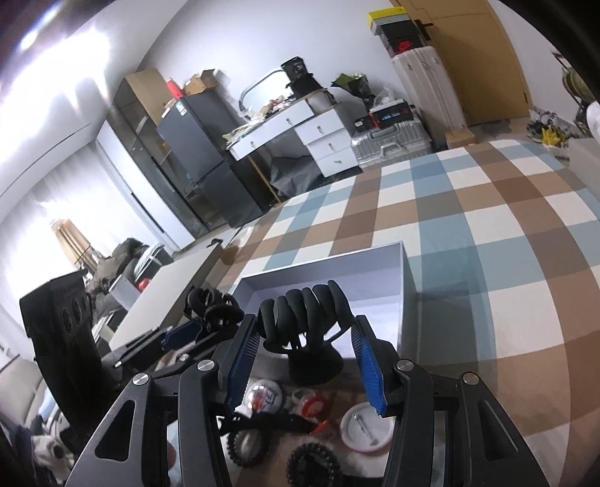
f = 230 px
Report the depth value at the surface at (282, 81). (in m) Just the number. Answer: 1.517
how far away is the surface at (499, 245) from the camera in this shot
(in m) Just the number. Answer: 0.174
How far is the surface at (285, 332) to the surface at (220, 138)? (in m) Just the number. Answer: 2.149
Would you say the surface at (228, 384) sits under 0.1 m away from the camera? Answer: yes
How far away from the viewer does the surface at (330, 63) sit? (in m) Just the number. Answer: 1.347
